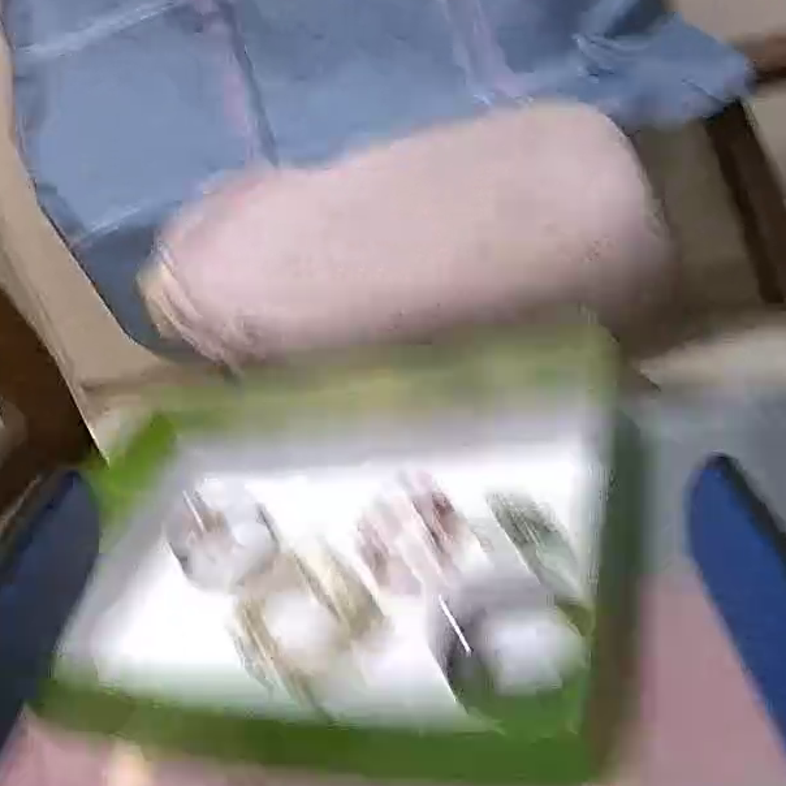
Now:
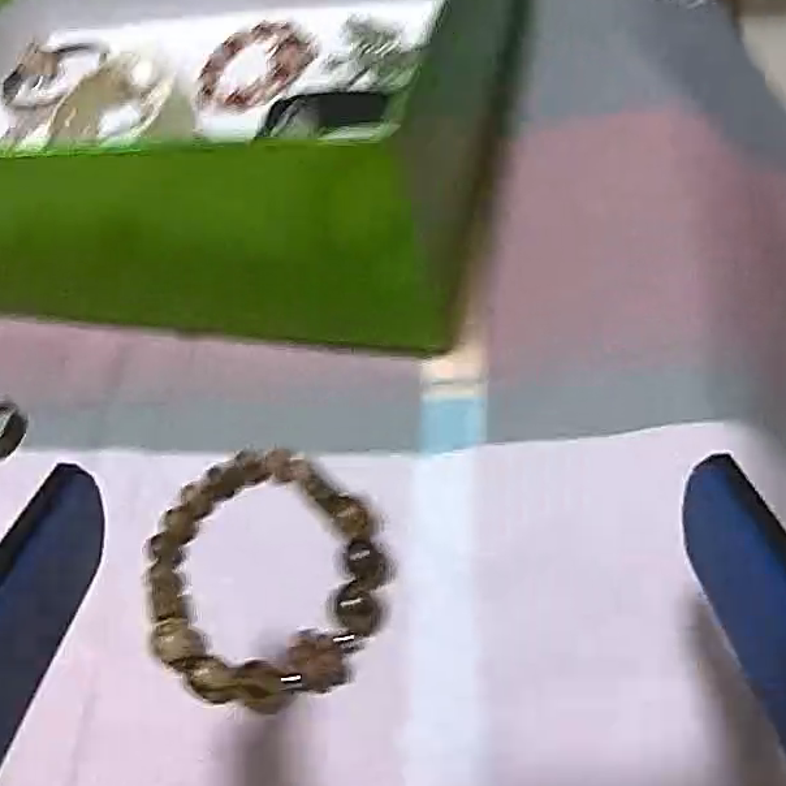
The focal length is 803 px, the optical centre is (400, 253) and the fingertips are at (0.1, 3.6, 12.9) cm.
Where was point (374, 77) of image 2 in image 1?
[532, 567]
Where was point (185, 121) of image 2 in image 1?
[372, 621]
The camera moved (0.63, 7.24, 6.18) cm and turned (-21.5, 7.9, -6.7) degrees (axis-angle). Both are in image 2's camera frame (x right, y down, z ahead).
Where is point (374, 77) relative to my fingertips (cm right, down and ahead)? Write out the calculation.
In image 1: (532, 567)
Lens distortion: too large to triangulate
Depth ~ 31.8 cm
Right of the camera = (x - centre x) * depth / focal length = (374 - 400) * 31.8 / 803 = -1.0 cm
Down from the camera = (y - centre y) * depth / focal length = (77 - 253) * 31.8 / 803 = -7.0 cm
Offset = (right, down, depth) - fingertips = (-1.0, -7.0, 31.8) - (0.1, 3.6, 12.9) = (-1.1, -10.6, 18.9) cm
Between the fingers? no
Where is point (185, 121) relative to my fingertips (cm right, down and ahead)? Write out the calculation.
In image 1: (372, 621)
Lens distortion: too large to triangulate
Depth ~ 28.6 cm
Right of the camera ~ -7.9 cm
Down from the camera ~ -4.9 cm
Offset = (right, down, depth) - fingertips = (-7.9, -4.9, 28.6) - (0.1, 3.6, 12.9) = (-8.0, -8.5, 15.7) cm
Between the fingers? no
